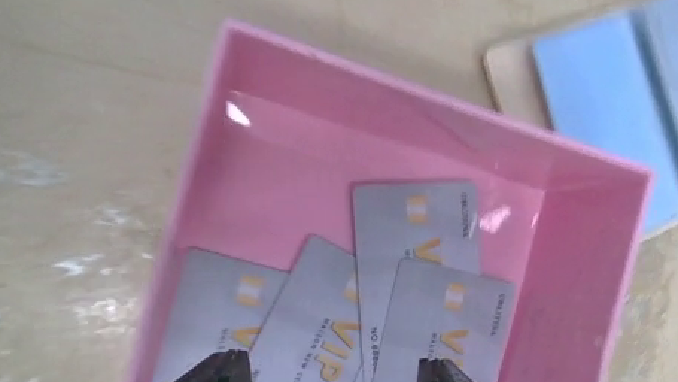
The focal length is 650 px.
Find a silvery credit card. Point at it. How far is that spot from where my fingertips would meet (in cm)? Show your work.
Where the fingertips would meet: at (332, 368), depth ≈ 14.8 cm
Silvery credit card: at (306, 355), depth ≈ 25.9 cm
Ahead = object depth − fingertip depth = 25.9 − 14.8 = 11.1 cm
Right of the fingertips ≈ -1.6 cm
Down from the fingertips ≈ 1.4 cm
Total distance = √(ahead² + right² + down²) = √(11.1² + (-1.6)² + 1.4²) = 11.3 cm
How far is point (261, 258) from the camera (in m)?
0.256
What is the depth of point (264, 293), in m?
0.255
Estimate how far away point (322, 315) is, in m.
0.260
